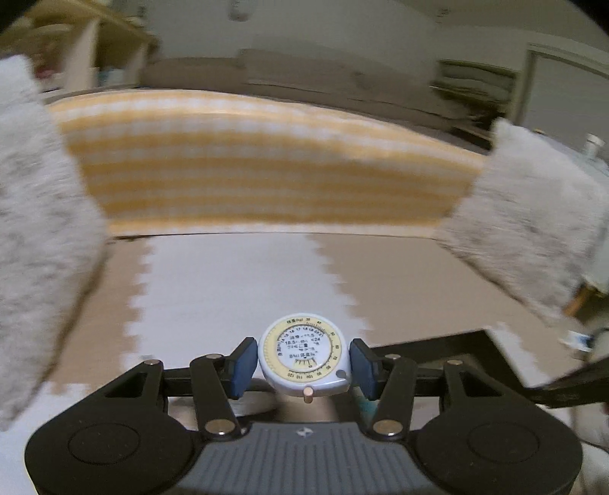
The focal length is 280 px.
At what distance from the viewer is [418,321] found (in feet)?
1.261

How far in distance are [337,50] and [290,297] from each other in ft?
6.158

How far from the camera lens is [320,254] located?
47.8 cm

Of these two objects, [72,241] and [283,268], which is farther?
[283,268]

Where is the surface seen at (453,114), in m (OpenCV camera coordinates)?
(1.110, -1.216, 1.633)

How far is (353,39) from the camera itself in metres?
1.390

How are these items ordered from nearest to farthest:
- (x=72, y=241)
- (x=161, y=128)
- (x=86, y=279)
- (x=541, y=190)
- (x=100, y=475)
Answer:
(x=100, y=475)
(x=72, y=241)
(x=86, y=279)
(x=161, y=128)
(x=541, y=190)

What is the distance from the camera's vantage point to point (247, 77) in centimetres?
114.5

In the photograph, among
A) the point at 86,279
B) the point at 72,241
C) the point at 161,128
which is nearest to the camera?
the point at 72,241

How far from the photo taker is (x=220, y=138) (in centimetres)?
35.3

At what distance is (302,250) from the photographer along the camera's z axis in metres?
0.477

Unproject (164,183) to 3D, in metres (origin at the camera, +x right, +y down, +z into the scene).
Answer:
(-0.215, -0.146, 0.385)

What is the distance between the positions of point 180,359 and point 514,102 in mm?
1955

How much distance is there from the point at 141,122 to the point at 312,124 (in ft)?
0.824

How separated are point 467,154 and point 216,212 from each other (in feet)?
1.762

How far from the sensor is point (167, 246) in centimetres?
42.2

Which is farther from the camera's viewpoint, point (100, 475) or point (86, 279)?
point (86, 279)

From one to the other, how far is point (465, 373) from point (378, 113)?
68.42 inches

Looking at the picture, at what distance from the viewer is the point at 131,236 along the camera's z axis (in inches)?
16.80

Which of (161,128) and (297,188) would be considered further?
(297,188)

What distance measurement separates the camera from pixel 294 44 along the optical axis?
1343 mm

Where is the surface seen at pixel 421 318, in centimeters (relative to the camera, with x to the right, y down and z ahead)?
(17.4, 6.0, 39.1)

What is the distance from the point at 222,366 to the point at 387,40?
2.252 m
